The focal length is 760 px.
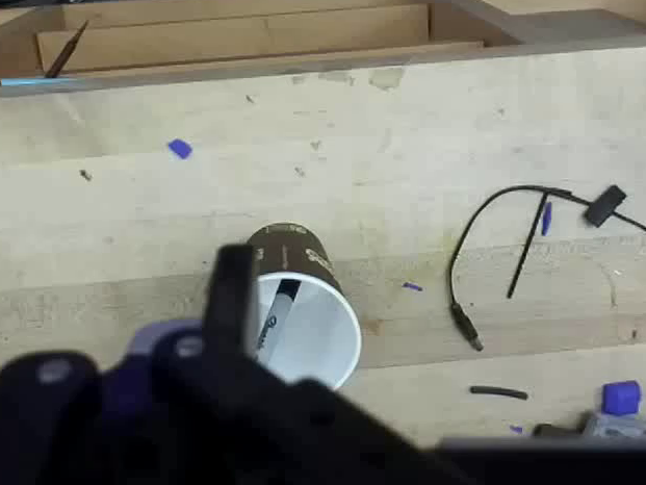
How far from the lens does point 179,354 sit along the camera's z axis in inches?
4.45

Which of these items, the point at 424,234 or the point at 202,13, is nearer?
the point at 424,234

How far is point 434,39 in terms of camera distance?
1.077 m

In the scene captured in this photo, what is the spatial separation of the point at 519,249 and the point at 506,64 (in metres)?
0.136

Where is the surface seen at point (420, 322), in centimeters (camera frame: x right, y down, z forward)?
(7.3, 5.9, 57.0)

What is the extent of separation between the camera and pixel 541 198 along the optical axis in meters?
0.535

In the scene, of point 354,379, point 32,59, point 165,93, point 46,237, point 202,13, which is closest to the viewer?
point 165,93

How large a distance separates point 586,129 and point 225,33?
2.445ft

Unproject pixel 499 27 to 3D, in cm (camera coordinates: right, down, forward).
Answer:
(18.1, -22.0, 76.7)

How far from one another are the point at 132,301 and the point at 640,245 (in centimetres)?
36.8

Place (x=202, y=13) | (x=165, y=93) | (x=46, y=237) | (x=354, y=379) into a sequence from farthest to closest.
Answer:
(x=202, y=13), (x=354, y=379), (x=46, y=237), (x=165, y=93)

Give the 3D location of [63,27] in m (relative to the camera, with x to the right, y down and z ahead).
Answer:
(-0.410, -0.340, 1.190)

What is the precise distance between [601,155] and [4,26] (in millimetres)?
828

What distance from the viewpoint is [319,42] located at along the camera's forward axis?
1179 millimetres

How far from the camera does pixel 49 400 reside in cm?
10.2

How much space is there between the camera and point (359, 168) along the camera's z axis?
0.517m

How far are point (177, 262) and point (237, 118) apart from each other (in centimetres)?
11.4

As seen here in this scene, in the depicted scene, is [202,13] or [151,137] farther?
[202,13]

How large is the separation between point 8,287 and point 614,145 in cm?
43.2

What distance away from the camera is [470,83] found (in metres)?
0.498

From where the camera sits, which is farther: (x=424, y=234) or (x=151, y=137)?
(x=424, y=234)

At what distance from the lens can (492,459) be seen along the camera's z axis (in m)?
0.097

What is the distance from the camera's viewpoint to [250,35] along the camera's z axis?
3.773 ft
